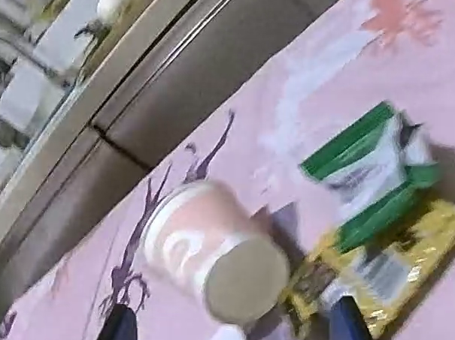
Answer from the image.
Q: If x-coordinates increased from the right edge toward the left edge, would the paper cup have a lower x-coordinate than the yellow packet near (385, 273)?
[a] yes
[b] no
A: [b]
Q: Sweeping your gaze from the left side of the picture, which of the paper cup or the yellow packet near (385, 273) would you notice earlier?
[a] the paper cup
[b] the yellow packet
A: [a]
